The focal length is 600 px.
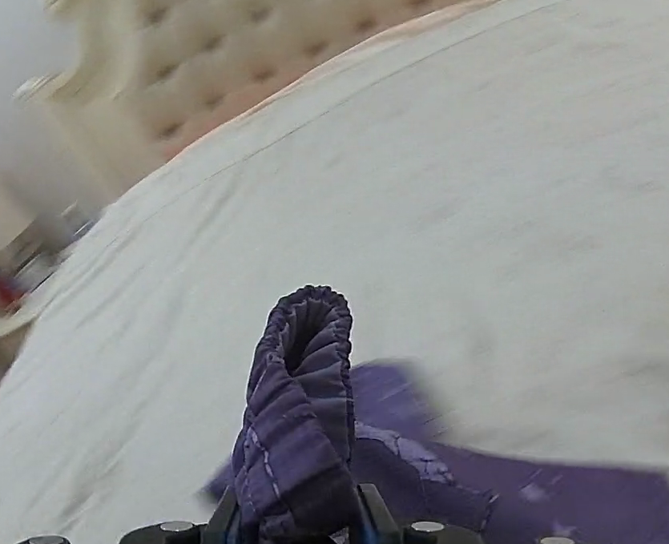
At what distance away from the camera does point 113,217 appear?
1489 mm

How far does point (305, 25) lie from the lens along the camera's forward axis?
147.6 cm

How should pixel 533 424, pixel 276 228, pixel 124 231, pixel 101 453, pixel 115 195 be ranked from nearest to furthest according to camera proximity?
1. pixel 533 424
2. pixel 101 453
3. pixel 276 228
4. pixel 124 231
5. pixel 115 195

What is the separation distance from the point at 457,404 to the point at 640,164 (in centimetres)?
37.8

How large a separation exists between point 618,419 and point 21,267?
180.7 centimetres

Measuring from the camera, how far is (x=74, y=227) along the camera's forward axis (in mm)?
1851

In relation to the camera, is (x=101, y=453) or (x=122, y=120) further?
(x=122, y=120)

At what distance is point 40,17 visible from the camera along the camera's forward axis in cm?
151.7

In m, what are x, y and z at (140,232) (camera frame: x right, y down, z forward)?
(-0.440, -0.099, 1.320)

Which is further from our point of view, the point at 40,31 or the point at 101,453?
the point at 40,31

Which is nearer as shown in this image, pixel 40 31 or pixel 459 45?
pixel 459 45

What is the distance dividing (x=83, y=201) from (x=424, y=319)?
1.512m

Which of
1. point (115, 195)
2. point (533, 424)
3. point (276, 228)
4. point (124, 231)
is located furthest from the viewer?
point (115, 195)

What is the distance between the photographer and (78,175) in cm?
175.6

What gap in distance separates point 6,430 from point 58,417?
0.157m

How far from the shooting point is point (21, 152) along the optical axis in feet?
5.661

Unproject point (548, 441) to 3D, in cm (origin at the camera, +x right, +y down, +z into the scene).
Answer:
(16.8, 12.6, 42.9)

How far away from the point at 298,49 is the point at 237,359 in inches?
40.84

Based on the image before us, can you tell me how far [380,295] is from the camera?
2.340 feet

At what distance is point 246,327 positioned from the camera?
80.9 cm

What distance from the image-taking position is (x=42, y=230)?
72.12 inches

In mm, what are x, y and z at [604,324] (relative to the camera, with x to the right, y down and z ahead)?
(238, 39, 488)

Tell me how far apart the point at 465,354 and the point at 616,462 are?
0.663ft
